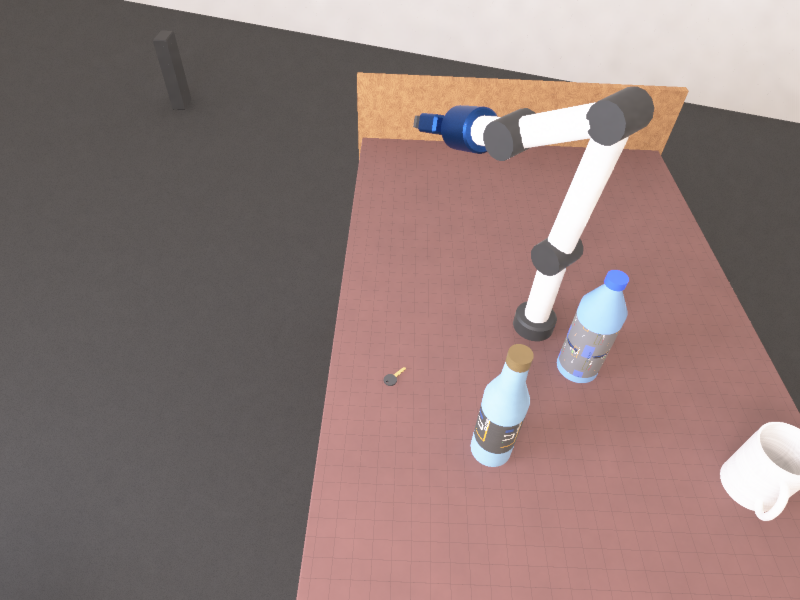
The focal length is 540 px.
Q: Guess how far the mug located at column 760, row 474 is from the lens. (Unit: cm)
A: around 71.6cm
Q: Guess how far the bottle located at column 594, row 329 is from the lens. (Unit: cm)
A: around 80.4cm
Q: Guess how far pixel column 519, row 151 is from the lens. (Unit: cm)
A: around 73.2cm
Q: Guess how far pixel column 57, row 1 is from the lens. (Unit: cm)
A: around 359.0cm
